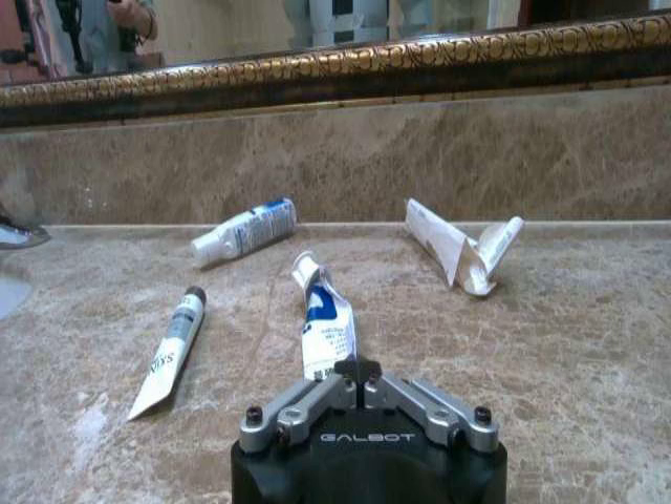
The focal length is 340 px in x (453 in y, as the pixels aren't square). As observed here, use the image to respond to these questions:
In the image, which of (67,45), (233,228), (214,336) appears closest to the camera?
(214,336)

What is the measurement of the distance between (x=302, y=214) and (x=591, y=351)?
14.61 inches

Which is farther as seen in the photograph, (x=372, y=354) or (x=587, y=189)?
(x=587, y=189)

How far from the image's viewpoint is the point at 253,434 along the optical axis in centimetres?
12.4

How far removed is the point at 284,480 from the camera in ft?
0.368

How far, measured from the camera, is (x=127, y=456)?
0.674ft

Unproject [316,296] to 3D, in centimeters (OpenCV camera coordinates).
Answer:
(-1.9, 2.2, 29.6)

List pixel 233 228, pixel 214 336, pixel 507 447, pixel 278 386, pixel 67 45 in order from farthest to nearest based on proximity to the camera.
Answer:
pixel 67 45 > pixel 233 228 > pixel 214 336 > pixel 278 386 > pixel 507 447

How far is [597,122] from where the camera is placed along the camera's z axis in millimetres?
411

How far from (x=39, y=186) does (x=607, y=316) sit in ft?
2.674

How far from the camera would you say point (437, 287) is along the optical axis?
0.340 meters

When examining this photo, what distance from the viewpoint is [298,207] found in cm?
51.1

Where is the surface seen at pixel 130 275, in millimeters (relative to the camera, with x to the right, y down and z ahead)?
(-254, 12, 416)

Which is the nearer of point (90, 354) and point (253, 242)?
point (90, 354)

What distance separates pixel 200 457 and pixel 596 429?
23.0 cm

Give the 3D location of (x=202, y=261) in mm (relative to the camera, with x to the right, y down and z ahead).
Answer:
(-161, 0, 406)

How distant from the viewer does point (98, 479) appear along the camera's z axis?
0.637 ft

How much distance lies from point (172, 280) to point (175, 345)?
0.153 meters

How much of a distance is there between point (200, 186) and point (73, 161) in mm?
230

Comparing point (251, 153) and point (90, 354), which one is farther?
point (251, 153)

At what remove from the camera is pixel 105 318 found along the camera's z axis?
1.113 ft

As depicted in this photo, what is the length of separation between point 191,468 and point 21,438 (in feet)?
0.413

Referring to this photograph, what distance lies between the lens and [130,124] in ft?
1.737
